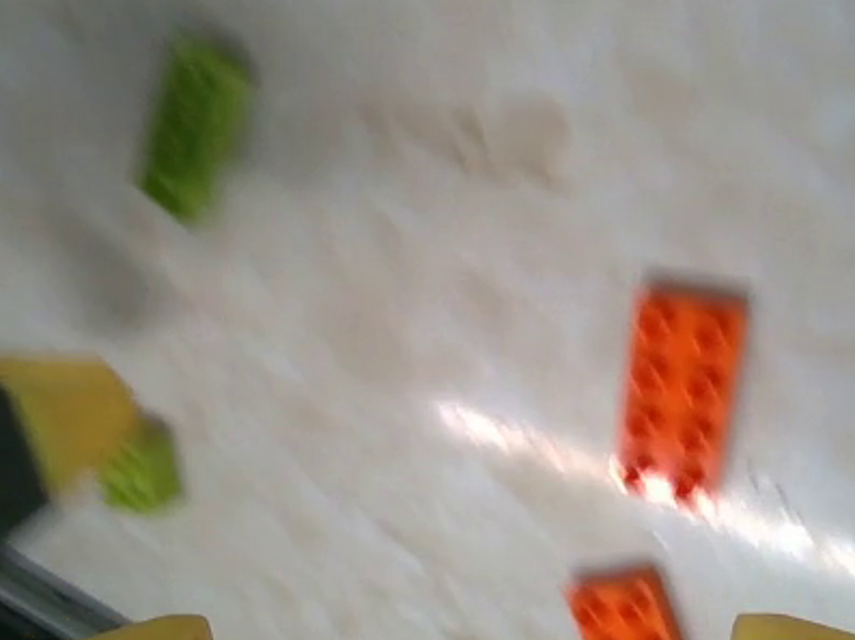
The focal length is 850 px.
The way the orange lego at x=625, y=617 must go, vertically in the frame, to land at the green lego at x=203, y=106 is up.
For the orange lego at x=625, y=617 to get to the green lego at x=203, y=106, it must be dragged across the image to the left.
